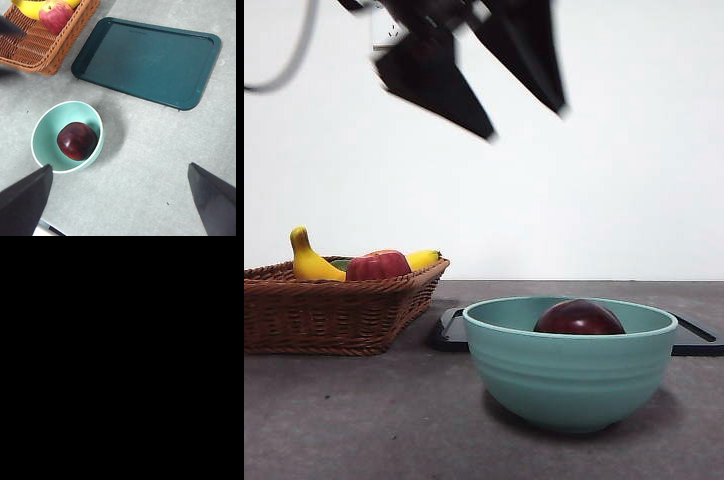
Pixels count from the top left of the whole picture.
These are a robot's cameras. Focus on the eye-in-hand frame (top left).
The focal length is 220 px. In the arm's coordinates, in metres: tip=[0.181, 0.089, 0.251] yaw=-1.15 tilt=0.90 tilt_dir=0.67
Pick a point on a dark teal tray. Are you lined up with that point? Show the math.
Dark teal tray: pixel (148, 61)
Where the gripper would land if lowered straight down: (166, 211)
Offset right in the picture ≈ -0.008 m
Offset up in the picture ≈ 0.269 m
Picture right, in the arm's axes = (cos(yaw), sin(yaw)) = (cos(-1.15), sin(-1.15)) = (0.408, -0.913)
Picture up, in the arm's axes = (-sin(yaw), cos(yaw)) = (0.913, 0.408)
Move = offset right × picture right + offset up × picture up = -0.008 × (0.408, -0.913) + 0.269 × (0.913, 0.408) = (0.242, 0.117) m
Goal = tip + move = (0.181, 0.089) + (0.242, 0.117) = (0.423, 0.206) m
Distance to move = √(0.242² + 0.117²) = 0.269 m
Lined up (within 0.02 m)? 0.269 ≥ 0.02, so no
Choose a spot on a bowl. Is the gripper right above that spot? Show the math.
Bowl: pixel (45, 133)
Where the gripper would land if lowered straight down: (166, 211)
Offset right in the picture ≈ -0.187 m
Offset up in the picture ≈ 0.122 m
Picture right, in the arm's axes = (cos(yaw), sin(yaw)) = (cos(-1.15), sin(-1.15)) = (0.408, -0.913)
Picture up, in the arm's axes = (-sin(yaw), cos(yaw)) = (0.913, 0.408)
Move = offset right × picture right + offset up × picture up = -0.187 × (0.408, -0.913) + 0.122 × (0.913, 0.408) = (0.035, 0.221) m
Goal = tip + move = (0.181, 0.089) + (0.035, 0.221) = (0.216, 0.310) m
Distance to move = √(0.035² + 0.221²) = 0.224 m
Lined up (within 0.02 m)? 0.224 ≥ 0.02, so no
